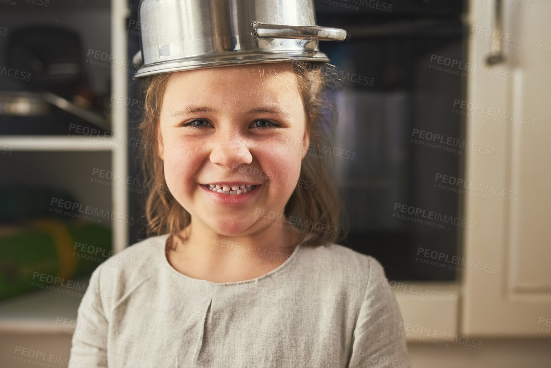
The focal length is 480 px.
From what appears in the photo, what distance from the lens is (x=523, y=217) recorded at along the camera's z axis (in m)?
1.03

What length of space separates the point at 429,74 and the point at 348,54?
0.17 metres

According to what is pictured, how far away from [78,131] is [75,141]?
81mm

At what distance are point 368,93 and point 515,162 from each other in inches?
13.6

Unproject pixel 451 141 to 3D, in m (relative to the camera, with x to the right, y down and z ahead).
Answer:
(0.37, -0.09, 1.01)

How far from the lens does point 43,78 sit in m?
1.15

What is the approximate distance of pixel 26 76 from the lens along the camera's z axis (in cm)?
118

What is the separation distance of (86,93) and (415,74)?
0.77 metres

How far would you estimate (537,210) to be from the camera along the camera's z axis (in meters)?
1.03

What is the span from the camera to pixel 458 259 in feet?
3.41

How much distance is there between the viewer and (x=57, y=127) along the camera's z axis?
3.50ft

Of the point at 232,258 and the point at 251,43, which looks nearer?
the point at 251,43

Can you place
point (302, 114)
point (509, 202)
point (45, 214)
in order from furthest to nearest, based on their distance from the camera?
1. point (45, 214)
2. point (509, 202)
3. point (302, 114)

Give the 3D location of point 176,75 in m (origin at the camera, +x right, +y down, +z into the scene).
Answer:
(-0.10, -0.11, 0.48)

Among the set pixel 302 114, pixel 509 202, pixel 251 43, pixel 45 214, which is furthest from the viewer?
pixel 45 214

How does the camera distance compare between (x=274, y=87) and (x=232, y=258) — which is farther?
(x=232, y=258)

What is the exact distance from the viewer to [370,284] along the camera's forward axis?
0.54 metres

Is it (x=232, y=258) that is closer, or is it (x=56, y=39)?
(x=232, y=258)

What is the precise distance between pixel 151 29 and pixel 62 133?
27.7 inches

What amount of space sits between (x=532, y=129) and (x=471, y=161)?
147 mm

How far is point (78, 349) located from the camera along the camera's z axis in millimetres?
568

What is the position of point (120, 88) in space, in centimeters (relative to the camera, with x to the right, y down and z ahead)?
(-32, -19, 97)

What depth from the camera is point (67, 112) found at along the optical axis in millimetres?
1097
